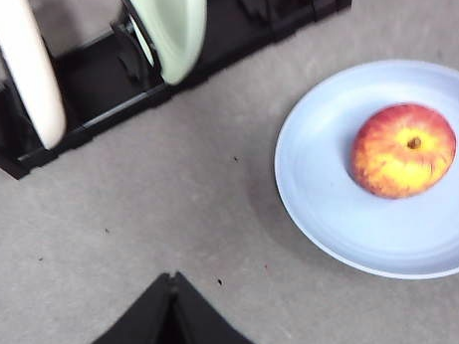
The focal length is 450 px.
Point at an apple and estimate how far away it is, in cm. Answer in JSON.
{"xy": [403, 151], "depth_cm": 34.0}
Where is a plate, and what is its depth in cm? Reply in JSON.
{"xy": [423, 236], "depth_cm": 37.4}
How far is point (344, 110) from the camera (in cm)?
42.9
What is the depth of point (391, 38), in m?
0.45
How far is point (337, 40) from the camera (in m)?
0.47
